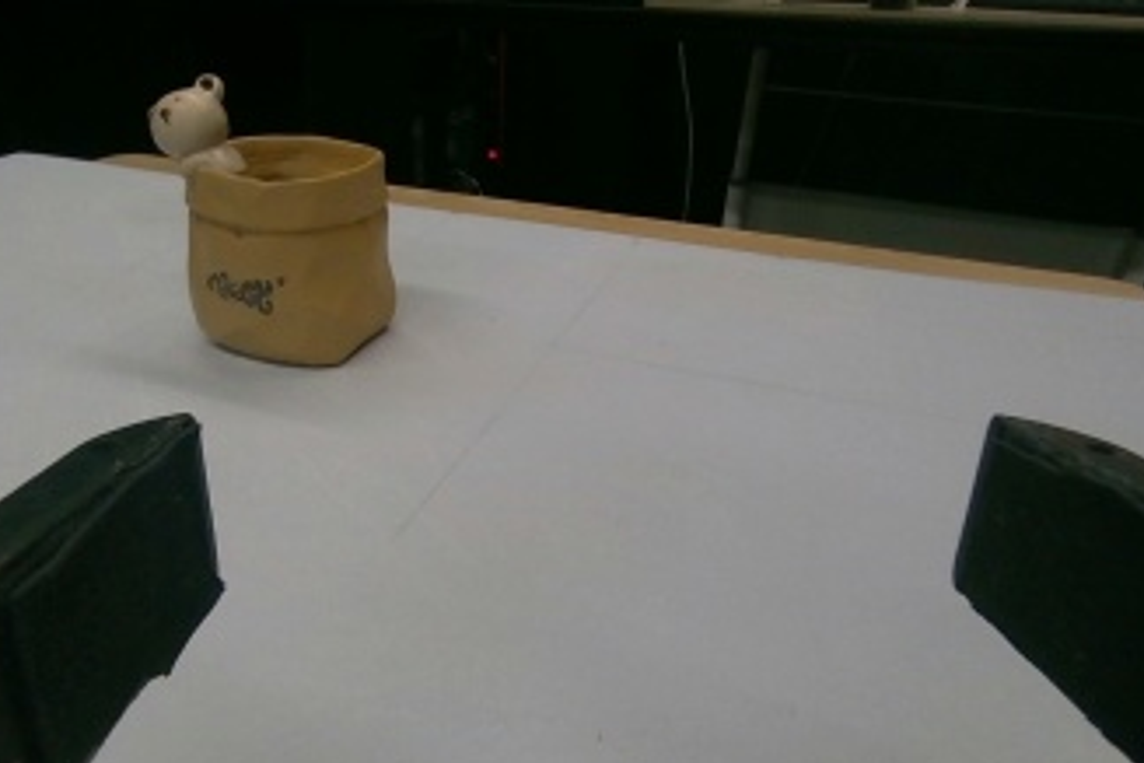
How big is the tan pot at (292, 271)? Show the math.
Real span ≈ 7.8 cm
Edge pixels: (189, 254), (385, 246)
Span in the image = sqrt((385 - 189)^2 + (254 - 246)^2) = 196 px
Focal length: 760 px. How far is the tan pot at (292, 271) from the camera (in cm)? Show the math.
Distance = focal length * real span / span in the image = 760 * 7.8 / 196 = 30.2 cm
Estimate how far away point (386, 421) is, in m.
0.279
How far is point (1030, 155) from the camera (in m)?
1.465
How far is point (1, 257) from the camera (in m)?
0.414
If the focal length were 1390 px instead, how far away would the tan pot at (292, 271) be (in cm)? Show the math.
Distance = focal length * real span / span in the image = 1390 * 7.8 / 196 = 55.3 cm
